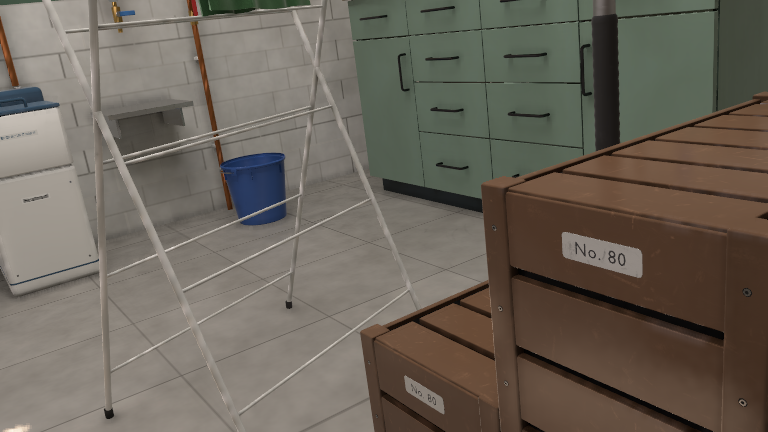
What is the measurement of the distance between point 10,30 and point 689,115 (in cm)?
243.2

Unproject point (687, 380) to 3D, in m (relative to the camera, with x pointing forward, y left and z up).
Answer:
(0.465, -0.213, -0.116)

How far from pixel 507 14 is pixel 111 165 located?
1.779 metres

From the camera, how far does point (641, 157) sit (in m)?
0.616

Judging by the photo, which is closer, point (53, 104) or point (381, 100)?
point (53, 104)

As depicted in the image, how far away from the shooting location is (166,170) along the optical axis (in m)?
2.994

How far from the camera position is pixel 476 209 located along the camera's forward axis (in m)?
2.631

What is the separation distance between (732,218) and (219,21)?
2.908 m

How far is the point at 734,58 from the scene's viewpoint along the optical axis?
1.700 meters

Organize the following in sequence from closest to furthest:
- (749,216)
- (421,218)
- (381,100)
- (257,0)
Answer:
(749,216) < (257,0) < (421,218) < (381,100)

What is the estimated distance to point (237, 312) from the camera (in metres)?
1.961

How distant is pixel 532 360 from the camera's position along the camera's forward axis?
0.599 m

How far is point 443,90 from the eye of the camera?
2.512m

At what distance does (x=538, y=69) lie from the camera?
2110 mm

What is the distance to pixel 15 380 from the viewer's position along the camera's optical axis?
1.713 meters

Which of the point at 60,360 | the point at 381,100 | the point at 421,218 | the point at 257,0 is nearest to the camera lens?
the point at 257,0

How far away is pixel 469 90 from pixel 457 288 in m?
0.816

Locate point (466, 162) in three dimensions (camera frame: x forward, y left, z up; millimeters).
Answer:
(2513, -313, 203)

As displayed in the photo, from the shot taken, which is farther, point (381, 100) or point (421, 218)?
point (381, 100)

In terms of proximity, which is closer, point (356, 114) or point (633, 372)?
point (633, 372)

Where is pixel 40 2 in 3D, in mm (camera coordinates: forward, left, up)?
(2599, 1349, 838)

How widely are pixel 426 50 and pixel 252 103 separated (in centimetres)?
102.9

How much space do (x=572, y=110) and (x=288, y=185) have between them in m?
1.707
